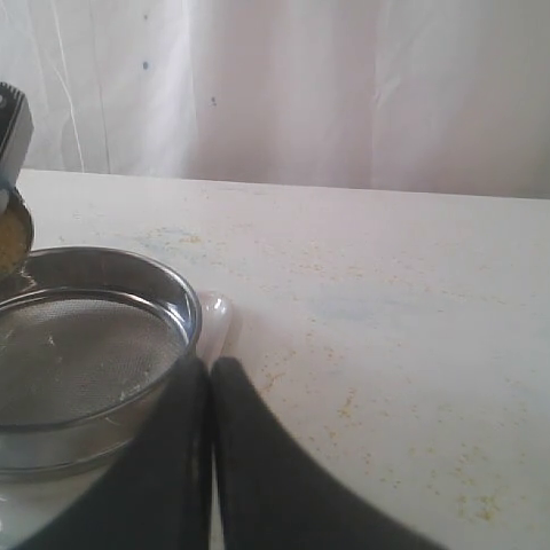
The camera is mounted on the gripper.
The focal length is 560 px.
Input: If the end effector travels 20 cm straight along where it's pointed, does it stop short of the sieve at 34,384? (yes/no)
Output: Yes.
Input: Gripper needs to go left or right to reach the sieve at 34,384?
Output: Left.
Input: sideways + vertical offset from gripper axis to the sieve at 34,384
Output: Left by 11.5 cm / down by 15.6 cm.
